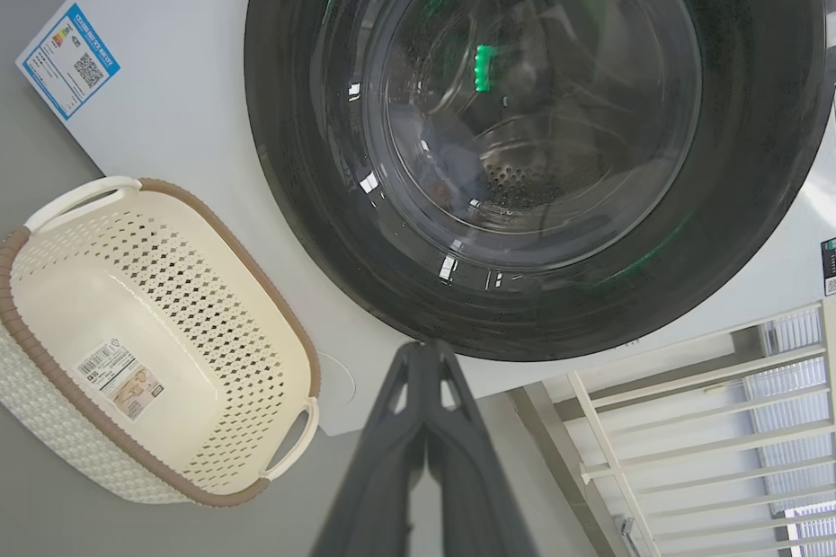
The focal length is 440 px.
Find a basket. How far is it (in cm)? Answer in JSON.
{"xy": [139, 350], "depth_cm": 46.0}
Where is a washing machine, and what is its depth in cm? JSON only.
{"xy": [555, 162], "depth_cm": 41.8}
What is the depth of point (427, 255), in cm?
44.3
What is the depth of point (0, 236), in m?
0.380
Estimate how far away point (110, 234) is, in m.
0.424
